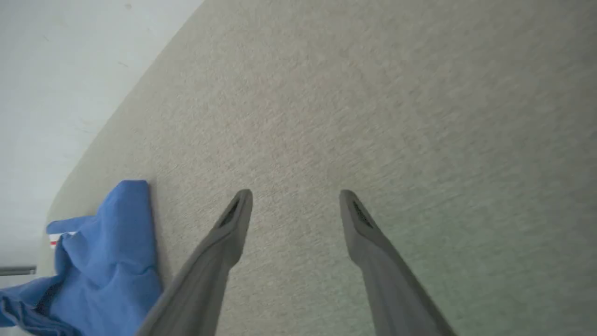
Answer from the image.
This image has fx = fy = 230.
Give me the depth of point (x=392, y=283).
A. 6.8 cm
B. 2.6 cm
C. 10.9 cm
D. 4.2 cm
A.

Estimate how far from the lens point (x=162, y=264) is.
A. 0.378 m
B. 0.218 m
B.

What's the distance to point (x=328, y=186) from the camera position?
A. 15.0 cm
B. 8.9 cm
A.

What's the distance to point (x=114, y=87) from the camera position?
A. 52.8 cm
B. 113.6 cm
A.

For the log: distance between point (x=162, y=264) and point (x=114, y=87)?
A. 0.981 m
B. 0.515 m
B.

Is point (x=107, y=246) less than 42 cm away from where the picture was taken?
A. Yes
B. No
A.

